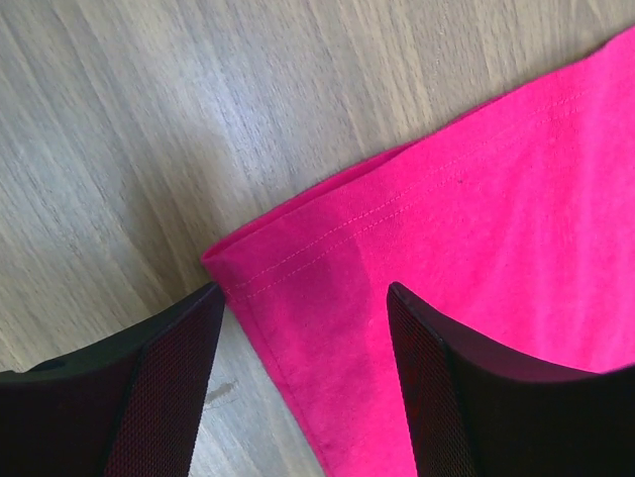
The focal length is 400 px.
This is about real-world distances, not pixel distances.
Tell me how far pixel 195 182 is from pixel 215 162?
10 millimetres

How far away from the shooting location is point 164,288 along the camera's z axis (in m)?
0.146

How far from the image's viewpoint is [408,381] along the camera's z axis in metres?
0.111

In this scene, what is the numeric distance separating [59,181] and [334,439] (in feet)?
0.504

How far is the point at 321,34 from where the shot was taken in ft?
0.478

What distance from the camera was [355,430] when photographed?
0.182m

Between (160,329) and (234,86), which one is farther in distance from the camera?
(234,86)

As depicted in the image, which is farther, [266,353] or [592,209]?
[592,209]

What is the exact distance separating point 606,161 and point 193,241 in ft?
0.668

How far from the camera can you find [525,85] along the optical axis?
17.3 cm

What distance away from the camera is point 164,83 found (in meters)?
0.133

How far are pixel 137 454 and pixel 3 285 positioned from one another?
3.51 inches

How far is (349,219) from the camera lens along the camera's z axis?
0.161 meters

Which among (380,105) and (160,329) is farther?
(380,105)

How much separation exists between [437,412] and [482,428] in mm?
24

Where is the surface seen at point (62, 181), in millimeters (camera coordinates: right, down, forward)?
(-84, -19, 129)

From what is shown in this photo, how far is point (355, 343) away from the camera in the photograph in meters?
0.174

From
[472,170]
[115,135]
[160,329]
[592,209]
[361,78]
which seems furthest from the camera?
[592,209]

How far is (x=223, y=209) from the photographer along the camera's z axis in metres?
0.147

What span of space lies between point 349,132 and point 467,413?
0.116 metres

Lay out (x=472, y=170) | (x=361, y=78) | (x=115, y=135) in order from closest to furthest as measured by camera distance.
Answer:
(x=115, y=135) → (x=361, y=78) → (x=472, y=170)

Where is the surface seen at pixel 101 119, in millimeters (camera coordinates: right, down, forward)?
(-71, -39, 130)

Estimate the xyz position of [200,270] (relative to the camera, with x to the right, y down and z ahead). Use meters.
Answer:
(-0.044, 0.012, 0.149)
